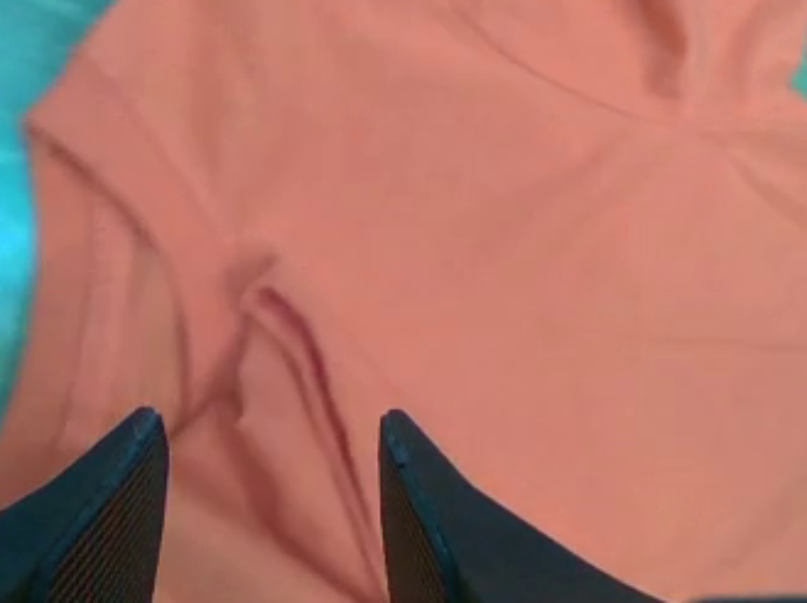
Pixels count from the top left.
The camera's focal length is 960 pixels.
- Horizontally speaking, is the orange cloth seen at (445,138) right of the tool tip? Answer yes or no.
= yes
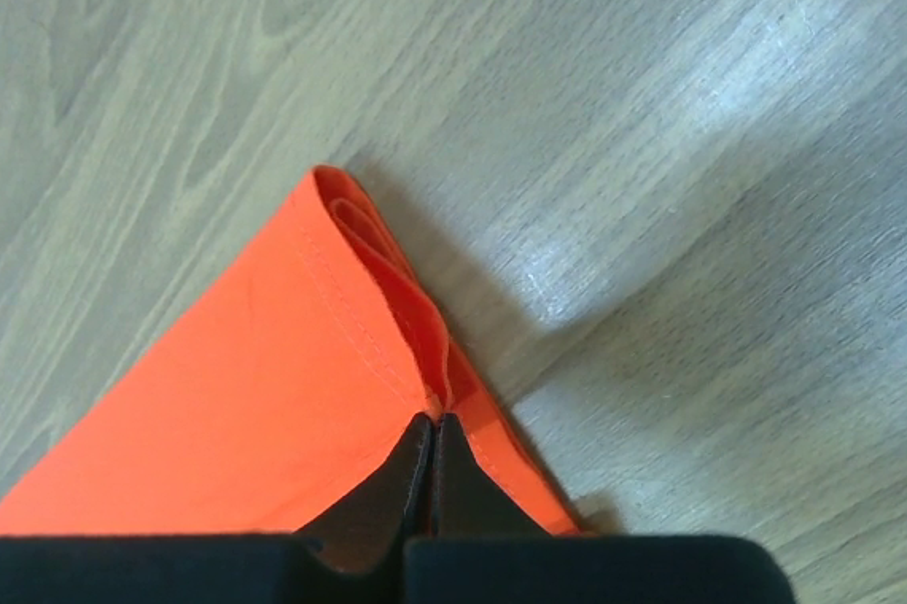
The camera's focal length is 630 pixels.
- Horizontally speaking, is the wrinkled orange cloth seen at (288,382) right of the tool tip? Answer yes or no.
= no
